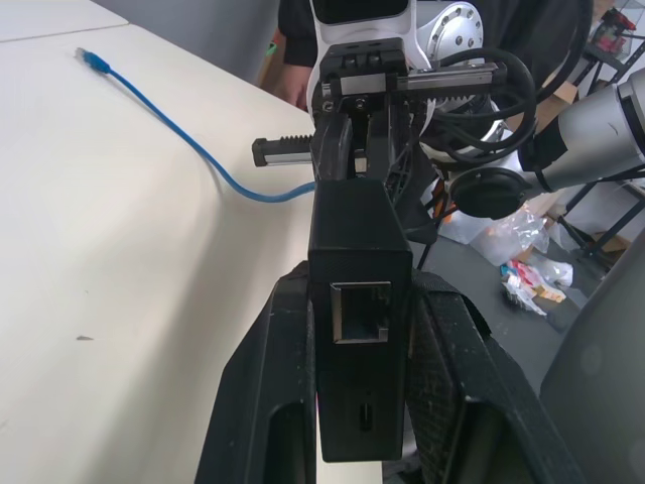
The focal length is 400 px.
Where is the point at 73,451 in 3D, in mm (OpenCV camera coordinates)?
(-96, 79, 149)

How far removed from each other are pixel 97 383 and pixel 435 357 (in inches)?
6.45

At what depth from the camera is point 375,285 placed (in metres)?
0.08

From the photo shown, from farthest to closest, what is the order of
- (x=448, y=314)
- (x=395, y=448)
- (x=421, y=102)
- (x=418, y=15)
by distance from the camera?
(x=418, y=15)
(x=421, y=102)
(x=395, y=448)
(x=448, y=314)

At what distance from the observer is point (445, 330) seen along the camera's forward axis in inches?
2.62

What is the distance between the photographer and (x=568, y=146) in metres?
0.31

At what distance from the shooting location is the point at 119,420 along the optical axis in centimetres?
16.4

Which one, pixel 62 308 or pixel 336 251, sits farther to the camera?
pixel 62 308

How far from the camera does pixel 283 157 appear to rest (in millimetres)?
205

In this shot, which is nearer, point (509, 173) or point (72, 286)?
point (72, 286)

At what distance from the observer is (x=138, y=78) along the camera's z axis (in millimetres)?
433

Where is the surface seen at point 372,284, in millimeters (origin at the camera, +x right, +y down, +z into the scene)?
(10, 8, 79)

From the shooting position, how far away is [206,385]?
194mm

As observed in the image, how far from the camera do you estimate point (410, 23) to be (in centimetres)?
20.6

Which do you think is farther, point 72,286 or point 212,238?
point 212,238

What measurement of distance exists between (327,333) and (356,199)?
1.44 inches

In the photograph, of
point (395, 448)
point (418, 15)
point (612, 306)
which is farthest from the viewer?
point (612, 306)

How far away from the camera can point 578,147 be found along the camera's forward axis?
30.7 cm

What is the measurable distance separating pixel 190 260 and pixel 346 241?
195 mm

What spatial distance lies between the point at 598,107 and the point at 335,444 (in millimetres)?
332

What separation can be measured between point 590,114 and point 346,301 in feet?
1.05

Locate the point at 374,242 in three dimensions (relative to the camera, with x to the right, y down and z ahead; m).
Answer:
(0.010, 0.000, 0.080)

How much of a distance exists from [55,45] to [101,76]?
0.204ft
